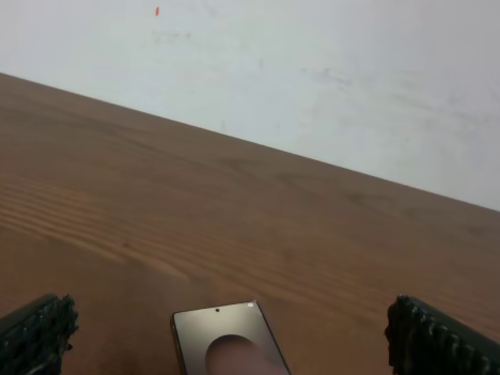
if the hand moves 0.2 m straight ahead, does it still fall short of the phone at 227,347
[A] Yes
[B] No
B

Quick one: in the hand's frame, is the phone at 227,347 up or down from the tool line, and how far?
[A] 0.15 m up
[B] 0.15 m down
B

